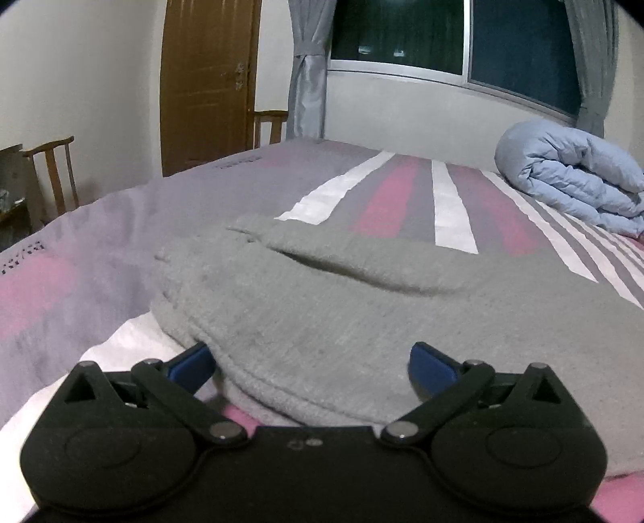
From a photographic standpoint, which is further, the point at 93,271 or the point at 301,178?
the point at 301,178

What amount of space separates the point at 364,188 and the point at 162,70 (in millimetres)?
2025

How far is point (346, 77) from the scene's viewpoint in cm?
138.7

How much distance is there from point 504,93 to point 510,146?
82.6 centimetres

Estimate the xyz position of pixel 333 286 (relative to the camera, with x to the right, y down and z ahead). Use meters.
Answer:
(0.011, 0.008, 0.189)

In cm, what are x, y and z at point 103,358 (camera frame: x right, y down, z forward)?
(-12.9, 5.1, 14.5)

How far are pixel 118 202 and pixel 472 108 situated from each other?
5.328ft

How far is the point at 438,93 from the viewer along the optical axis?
1.280 metres

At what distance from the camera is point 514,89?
1.145 meters

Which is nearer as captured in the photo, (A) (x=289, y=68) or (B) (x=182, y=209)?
(B) (x=182, y=209)

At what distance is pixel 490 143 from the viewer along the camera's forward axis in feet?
4.262

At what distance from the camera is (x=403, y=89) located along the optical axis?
1.329 m

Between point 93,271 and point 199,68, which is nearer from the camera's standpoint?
point 93,271

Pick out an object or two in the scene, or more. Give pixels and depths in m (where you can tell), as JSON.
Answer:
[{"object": "window", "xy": [402, 36]}, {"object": "rolled light-blue duvet", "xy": [571, 172]}, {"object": "wooden door", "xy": [205, 81], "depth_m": 1.532}]

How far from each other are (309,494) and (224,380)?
0.106 meters

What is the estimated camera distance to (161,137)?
180.5cm

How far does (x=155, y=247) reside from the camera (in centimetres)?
27.3

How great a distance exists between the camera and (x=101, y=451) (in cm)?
4.2
